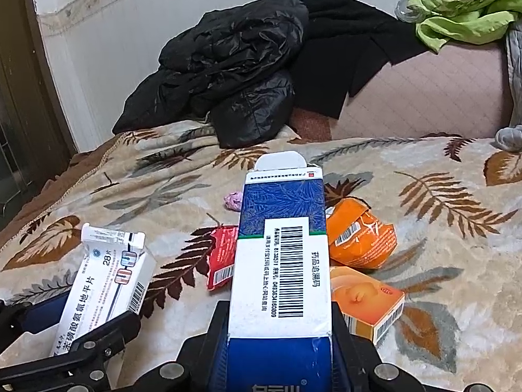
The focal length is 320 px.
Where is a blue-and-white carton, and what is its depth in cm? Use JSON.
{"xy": [278, 388], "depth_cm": 9.0}
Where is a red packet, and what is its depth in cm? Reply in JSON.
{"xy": [221, 261], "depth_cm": 30.1}
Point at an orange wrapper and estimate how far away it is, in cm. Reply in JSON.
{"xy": [359, 240], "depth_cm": 25.6}
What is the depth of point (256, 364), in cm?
9.4
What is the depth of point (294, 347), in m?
0.094
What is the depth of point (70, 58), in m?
0.900
